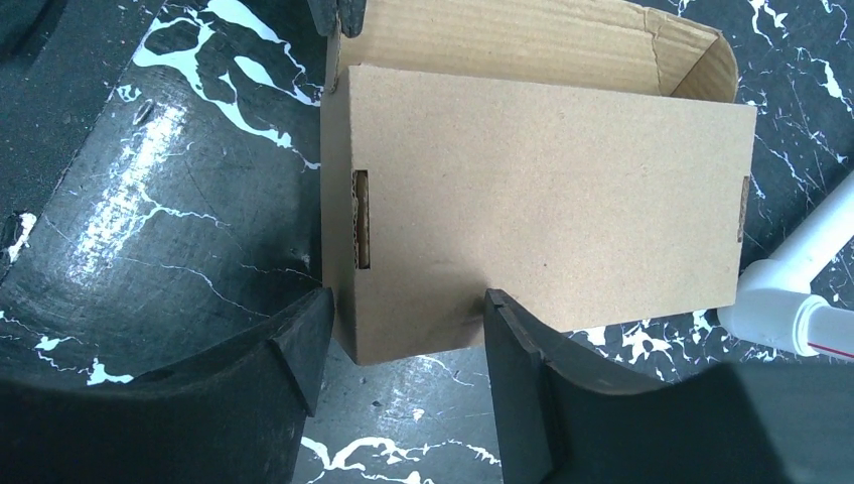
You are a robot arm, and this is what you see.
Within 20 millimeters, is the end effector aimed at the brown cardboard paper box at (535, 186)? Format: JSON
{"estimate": false}
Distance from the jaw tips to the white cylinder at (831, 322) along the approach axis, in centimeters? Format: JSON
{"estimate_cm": 2.5}
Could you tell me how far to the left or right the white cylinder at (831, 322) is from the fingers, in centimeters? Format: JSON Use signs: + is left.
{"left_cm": -21.1}
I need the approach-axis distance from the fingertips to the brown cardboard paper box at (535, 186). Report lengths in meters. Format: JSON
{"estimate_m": 0.030}
